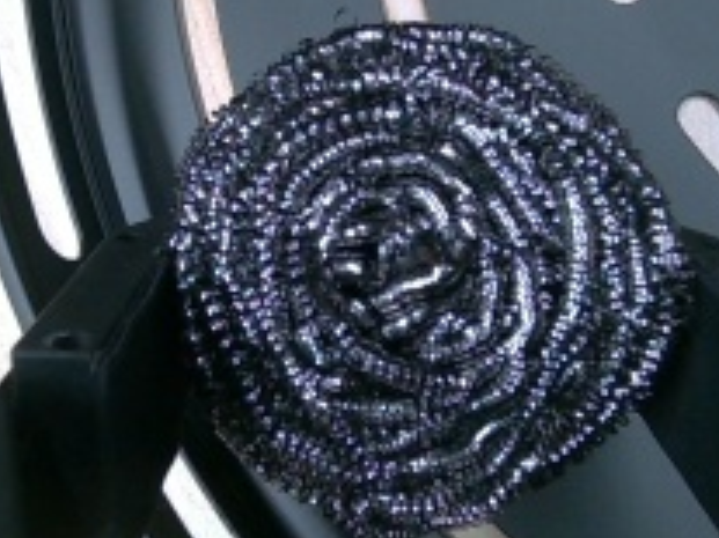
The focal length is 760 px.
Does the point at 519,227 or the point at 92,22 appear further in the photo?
the point at 92,22

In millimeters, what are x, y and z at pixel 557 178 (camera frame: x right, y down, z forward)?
(18, -8, 68)

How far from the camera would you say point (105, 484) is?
0.07 metres

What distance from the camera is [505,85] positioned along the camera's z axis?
2.73 inches

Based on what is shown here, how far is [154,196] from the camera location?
0.15m

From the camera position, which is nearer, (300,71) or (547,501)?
(300,71)

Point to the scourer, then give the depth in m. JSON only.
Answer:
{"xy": [428, 272], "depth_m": 0.066}

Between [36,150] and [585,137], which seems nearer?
[585,137]

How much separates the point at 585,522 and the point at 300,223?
9.7 cm

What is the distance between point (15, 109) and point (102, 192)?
0.03m

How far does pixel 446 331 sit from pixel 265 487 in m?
0.09

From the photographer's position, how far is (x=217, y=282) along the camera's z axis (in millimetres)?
70

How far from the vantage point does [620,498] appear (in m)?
0.14

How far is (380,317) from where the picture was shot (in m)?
0.07

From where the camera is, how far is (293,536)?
0.474ft

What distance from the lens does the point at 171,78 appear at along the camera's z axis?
148 millimetres

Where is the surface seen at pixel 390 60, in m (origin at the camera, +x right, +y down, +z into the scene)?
(0.003, -0.020, 0.070)
